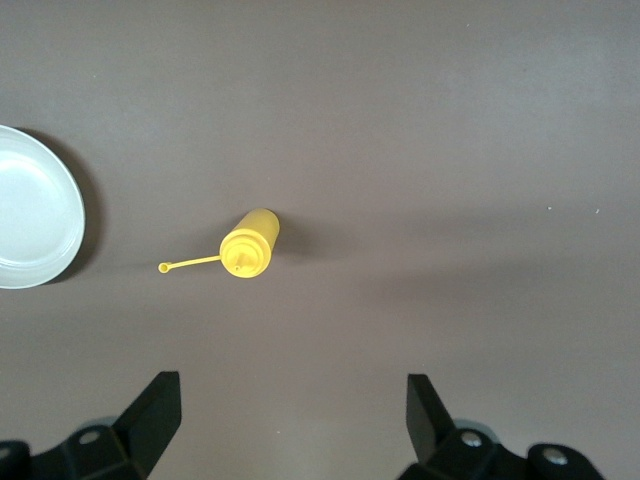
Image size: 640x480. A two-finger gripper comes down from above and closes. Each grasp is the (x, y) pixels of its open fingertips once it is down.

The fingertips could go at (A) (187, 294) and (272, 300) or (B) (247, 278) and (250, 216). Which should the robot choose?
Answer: B

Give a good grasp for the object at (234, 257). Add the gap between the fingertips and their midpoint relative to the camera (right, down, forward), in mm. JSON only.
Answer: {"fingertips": [[218, 228], [277, 267]], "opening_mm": 69, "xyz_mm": [-72, 6, 378]}

